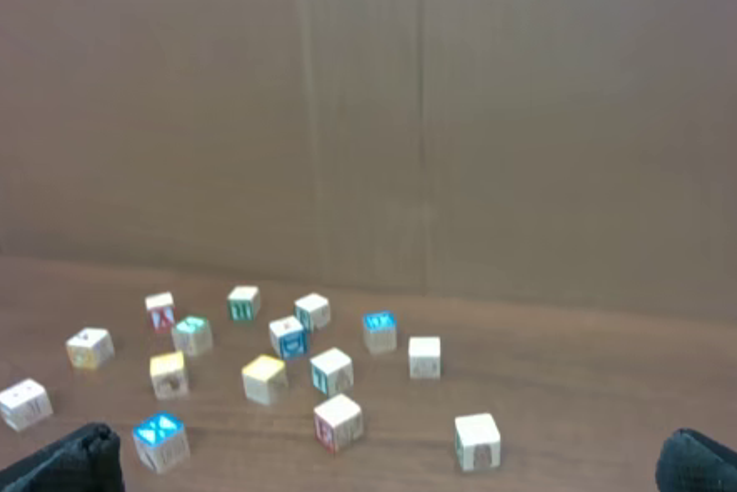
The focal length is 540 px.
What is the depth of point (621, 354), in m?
0.56
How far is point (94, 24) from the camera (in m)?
0.71
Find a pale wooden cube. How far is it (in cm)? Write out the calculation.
Pixel: (24, 402)
Endpoints: (15, 386), (33, 423)
Span in the image = √((33 - 15)² + (423 - 386)²) = 41 px
Actual span ≈ 3.8 cm
Depth = focal length × actual span / span in the image = 540 × 3.8 / 41 = 50.0 cm
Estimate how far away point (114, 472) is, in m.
0.10
